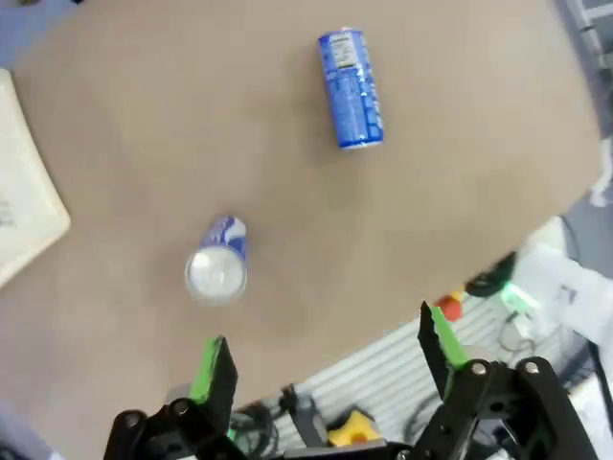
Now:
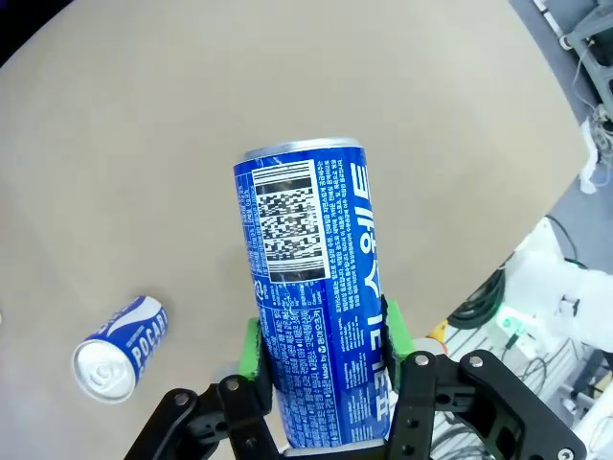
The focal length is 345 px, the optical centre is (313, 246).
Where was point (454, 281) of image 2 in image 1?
[481, 251]
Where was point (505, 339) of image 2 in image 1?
[506, 314]
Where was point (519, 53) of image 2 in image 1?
[566, 75]
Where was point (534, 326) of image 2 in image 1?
[534, 307]
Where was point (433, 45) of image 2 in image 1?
[499, 54]
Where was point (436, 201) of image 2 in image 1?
[479, 183]
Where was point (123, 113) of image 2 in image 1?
[235, 55]
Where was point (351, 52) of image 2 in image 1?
[436, 46]
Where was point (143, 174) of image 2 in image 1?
[247, 113]
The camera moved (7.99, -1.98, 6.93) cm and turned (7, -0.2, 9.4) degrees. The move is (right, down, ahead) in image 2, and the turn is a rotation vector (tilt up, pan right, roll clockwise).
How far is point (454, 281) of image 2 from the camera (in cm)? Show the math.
Same point in image 1: (481, 251)
Lens distortion: too large to triangulate
Depth by eye ≈ 40.3 cm
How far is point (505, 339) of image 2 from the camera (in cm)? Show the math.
Same point in image 1: (506, 314)
Lens distortion: too large to triangulate
Depth by eye ≈ 56.9 cm
